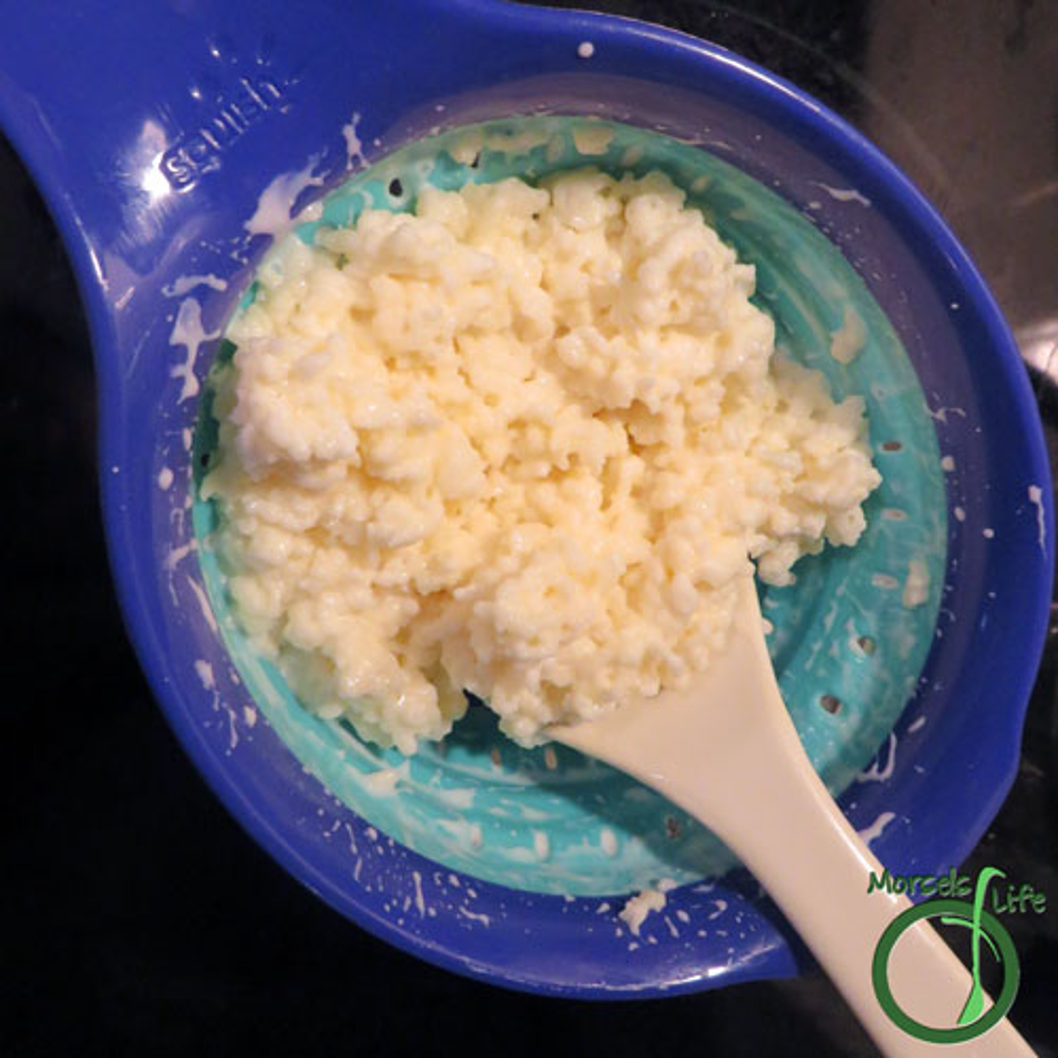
(1) gripper aperture needed for the white curd clump at (515, 455), in centimeters? Number only.
Solution: 11.6
(2) i need the depth for the white curd clump at (515, 455)
(Unit: centimeters) Number only.
Solution: 29.2
(3) How far back from the lens is the blue plastic strainer at (811, 618), in centimeters? Number only.
Solution: 32.8
